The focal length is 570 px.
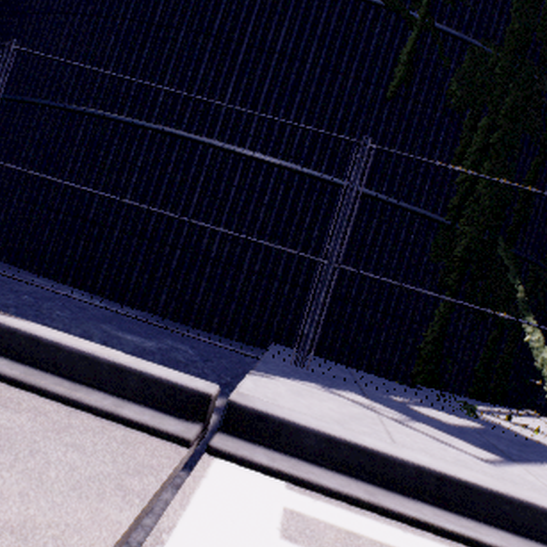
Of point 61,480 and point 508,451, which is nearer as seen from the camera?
point 61,480

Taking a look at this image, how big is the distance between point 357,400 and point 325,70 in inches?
225

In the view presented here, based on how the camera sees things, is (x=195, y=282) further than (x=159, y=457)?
Yes

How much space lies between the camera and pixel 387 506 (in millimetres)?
3502

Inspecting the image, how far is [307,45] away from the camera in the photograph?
30.3 feet

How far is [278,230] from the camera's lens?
30.2 ft

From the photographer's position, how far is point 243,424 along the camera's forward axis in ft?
13.0

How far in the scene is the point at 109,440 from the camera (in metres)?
3.24

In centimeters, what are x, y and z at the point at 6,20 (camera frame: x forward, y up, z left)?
(1121, 519, 549)

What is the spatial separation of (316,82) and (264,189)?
6.47ft

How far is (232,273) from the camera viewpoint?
360 inches

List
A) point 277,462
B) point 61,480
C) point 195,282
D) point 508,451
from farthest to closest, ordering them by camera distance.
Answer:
point 195,282
point 508,451
point 277,462
point 61,480

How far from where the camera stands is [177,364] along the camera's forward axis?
581 cm

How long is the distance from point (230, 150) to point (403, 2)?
3.85 metres

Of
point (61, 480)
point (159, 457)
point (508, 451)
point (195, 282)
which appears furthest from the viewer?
point (195, 282)

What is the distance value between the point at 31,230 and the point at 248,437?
729 cm

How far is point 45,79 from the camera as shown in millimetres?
10094

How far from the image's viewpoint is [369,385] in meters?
7.55

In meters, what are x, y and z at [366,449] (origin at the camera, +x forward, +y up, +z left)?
(3.91, -1.17, -0.61)

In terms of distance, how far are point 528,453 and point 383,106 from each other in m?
5.78

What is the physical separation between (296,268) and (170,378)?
5.43 m

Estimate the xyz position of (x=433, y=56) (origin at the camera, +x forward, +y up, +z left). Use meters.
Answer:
(9.60, 3.71, -2.71)

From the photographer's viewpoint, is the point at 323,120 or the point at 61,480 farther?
the point at 323,120
